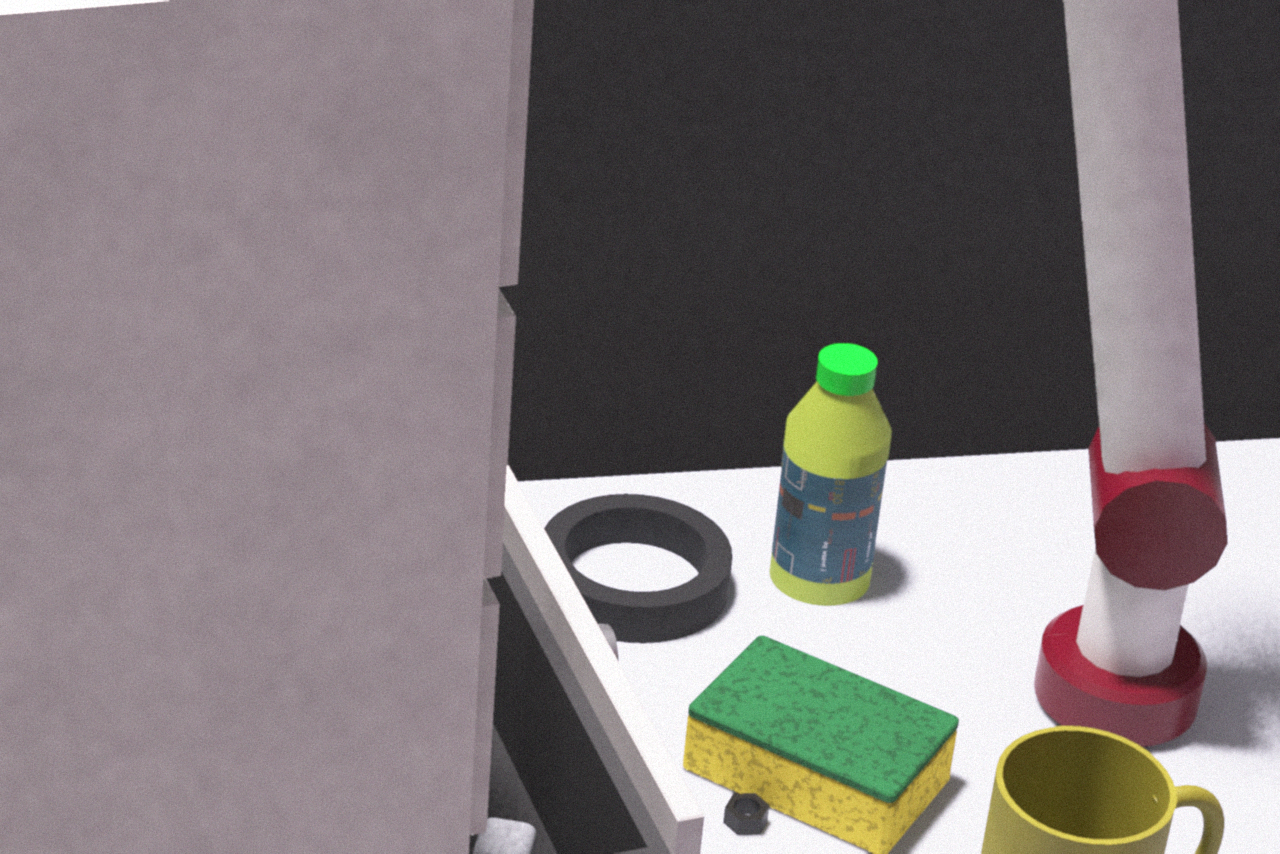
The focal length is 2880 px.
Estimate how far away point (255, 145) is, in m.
0.940
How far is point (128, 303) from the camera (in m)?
0.955
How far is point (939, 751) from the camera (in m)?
1.393
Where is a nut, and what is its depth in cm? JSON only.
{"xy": [743, 807], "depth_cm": 139.1}
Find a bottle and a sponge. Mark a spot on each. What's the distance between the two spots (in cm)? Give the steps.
Bottle: pixel (831, 483), depth ≈ 149.6 cm
Sponge: pixel (820, 743), depth ≈ 137.9 cm
Gap in the image plane ≈ 12.3 cm
Depth gap = 149.6 - 137.9 = 11.7 cm
Distance = √(gap in the image plane² + depth gap²) = √(12.3² + 11.7²) = 17.0 cm
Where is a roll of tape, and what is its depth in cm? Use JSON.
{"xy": [657, 531], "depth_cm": 156.7}
